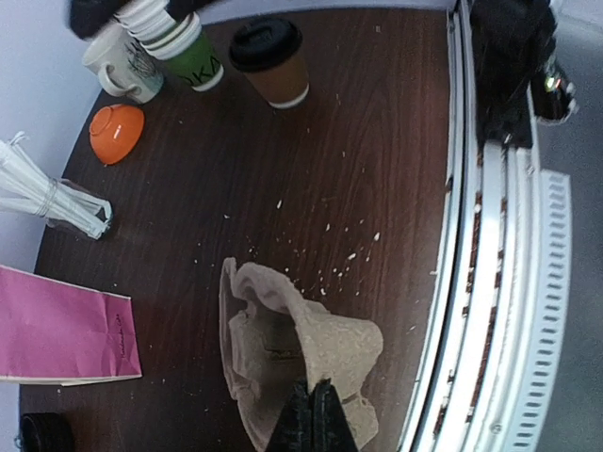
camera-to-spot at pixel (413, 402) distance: 269 millimeters
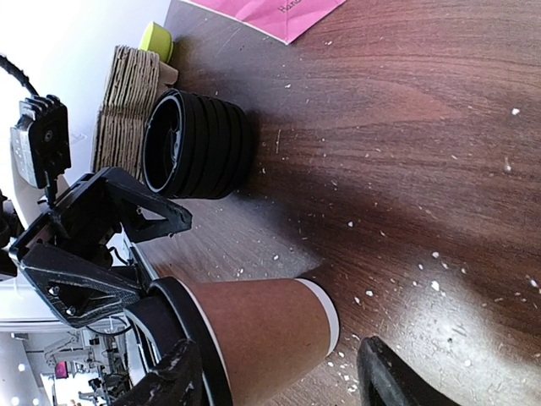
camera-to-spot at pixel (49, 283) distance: 130 millimeters
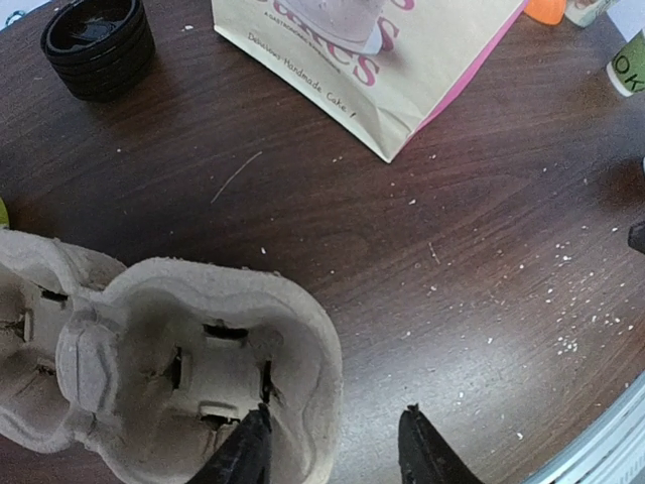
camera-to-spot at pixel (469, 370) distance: 248 millimeters
